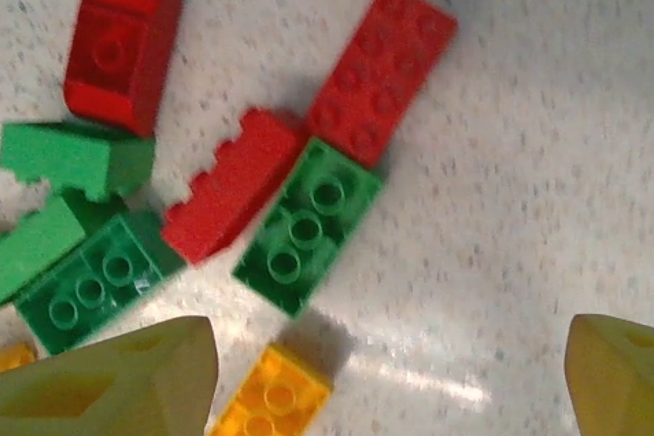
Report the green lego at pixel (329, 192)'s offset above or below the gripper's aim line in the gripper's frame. 0.034 m down.
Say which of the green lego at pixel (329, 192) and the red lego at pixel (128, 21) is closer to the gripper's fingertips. The green lego.
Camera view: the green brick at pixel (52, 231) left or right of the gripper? Left.
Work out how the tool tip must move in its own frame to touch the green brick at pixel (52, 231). 0.130 m to the left / 0.050 m down / 0.102 m forward.
